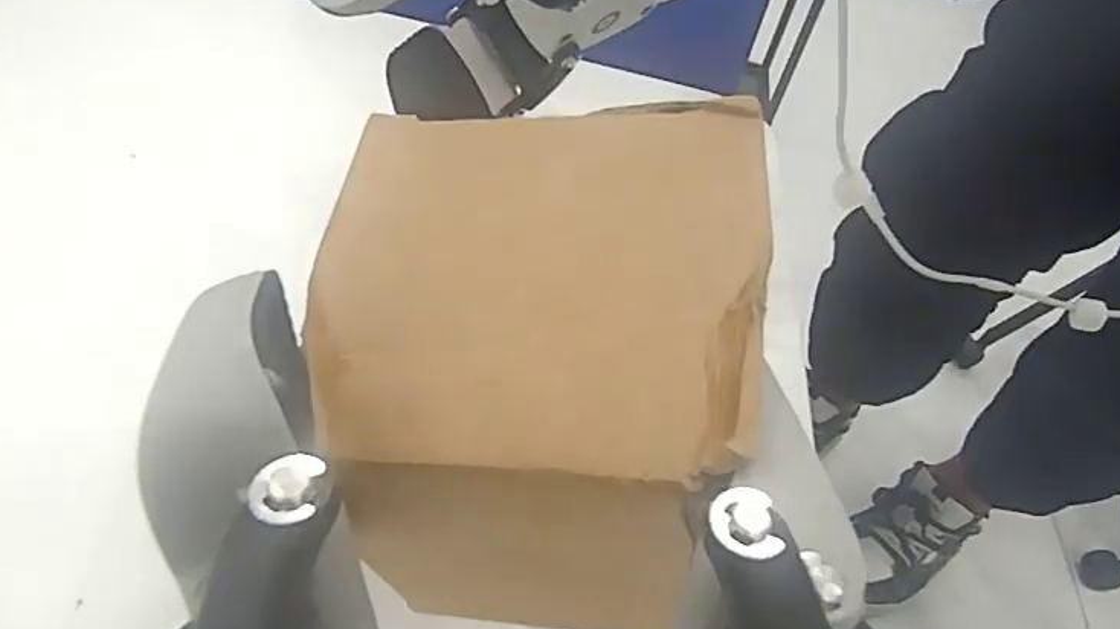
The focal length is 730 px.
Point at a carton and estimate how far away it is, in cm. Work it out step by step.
Location: (539, 306)
Endpoints: (308, 370), (768, 370)
Apparent size = 768 - 308 = 460 px
Physical size ~ 6.4 cm
Distance from the camera = focal length * physical size / apparent size = 730 * 6.4 / 460 = 10.2 cm
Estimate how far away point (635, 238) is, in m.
0.11
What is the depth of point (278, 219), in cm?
34.5
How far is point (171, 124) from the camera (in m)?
0.39
